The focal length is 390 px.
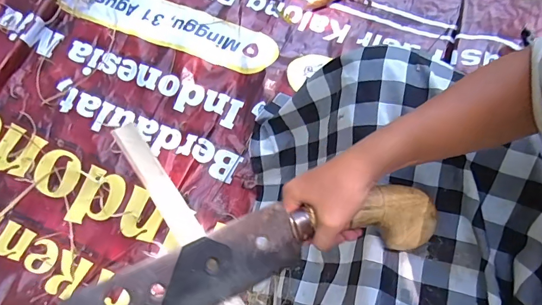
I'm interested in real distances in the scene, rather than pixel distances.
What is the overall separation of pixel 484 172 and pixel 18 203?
28.41 inches

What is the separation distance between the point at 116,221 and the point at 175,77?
0.277 metres

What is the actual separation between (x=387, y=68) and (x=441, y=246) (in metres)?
0.227

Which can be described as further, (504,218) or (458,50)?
(458,50)

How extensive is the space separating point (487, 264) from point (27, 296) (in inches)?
26.71

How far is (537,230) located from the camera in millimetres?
393

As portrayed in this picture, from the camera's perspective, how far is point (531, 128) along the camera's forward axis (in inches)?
14.94

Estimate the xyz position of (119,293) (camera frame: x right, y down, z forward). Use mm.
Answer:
(-132, 123, 337)

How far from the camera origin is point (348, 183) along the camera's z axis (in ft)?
1.185

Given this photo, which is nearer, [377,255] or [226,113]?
[377,255]

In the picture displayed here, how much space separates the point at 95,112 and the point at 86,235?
225 mm

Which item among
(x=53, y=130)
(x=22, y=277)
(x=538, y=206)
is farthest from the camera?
(x=53, y=130)

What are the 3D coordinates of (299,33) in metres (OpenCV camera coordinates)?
(0.055, -0.227, 0.749)

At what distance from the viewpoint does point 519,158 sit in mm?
431

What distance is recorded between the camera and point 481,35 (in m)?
0.683

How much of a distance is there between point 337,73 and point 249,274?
298 millimetres

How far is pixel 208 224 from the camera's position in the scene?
0.627m

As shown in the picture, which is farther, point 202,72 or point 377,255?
point 202,72

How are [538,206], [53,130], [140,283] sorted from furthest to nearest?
[53,130], [538,206], [140,283]

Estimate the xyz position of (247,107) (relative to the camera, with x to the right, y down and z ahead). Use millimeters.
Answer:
(-42, -82, 708)

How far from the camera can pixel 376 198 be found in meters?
0.401

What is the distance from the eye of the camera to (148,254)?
2.045 feet

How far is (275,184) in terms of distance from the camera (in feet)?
2.082
